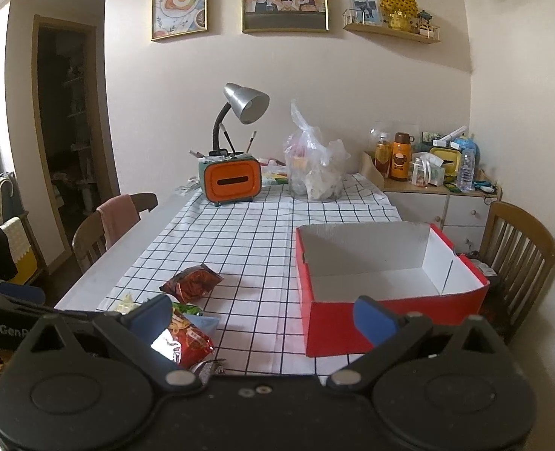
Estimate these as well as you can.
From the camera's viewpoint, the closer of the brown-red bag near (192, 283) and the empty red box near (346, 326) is the empty red box.
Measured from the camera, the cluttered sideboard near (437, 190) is 38.5in away.
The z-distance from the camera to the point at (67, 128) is 98.5in.
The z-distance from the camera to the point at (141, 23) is 39.3in.
